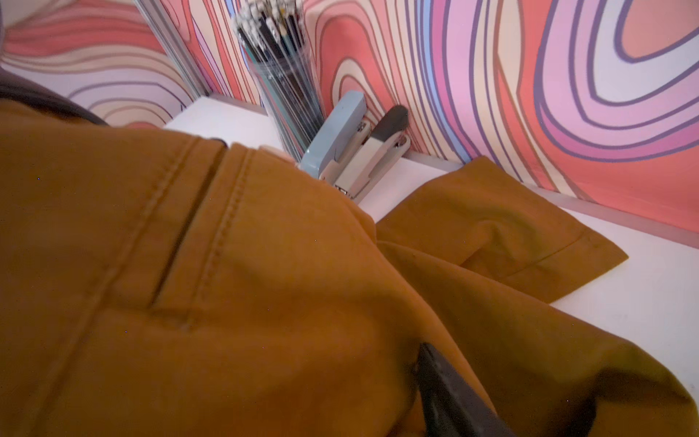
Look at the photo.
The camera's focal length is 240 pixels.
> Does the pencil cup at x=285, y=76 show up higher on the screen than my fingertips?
yes
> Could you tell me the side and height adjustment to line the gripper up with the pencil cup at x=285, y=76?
left 6.9 centimetres / up 9.9 centimetres
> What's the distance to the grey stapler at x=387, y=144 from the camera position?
~34.1 centimetres
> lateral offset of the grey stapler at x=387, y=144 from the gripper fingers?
right 6.6 centimetres
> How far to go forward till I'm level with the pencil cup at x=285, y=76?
~28.7 centimetres
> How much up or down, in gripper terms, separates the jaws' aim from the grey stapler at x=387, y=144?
up 2.1 centimetres
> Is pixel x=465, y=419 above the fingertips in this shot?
no
